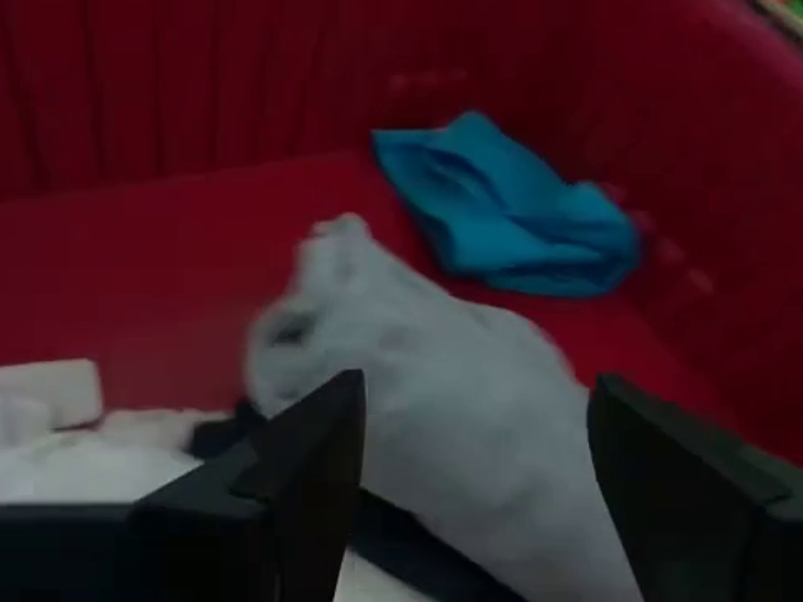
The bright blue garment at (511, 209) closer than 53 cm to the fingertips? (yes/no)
yes
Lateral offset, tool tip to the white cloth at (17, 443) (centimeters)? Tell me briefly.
15.8 cm to the left, roughly.
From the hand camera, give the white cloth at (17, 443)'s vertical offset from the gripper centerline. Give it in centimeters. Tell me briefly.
Estimate: 5.4 cm down.
